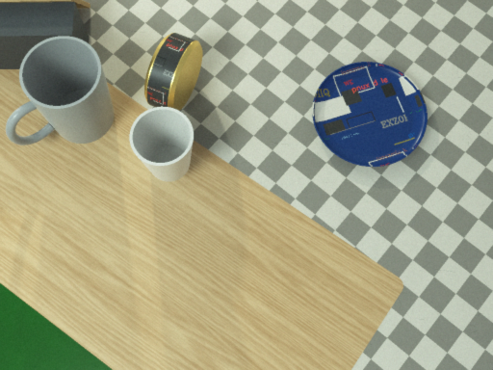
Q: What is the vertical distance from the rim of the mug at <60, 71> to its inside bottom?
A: ~4.0 inches
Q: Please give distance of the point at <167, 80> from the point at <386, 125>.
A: ~10.1 inches
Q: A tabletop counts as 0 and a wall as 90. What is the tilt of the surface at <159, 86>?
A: ~50 deg
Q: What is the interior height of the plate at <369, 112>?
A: ~0.3 inches
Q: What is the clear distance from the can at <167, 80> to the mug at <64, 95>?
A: ~1.5 inches
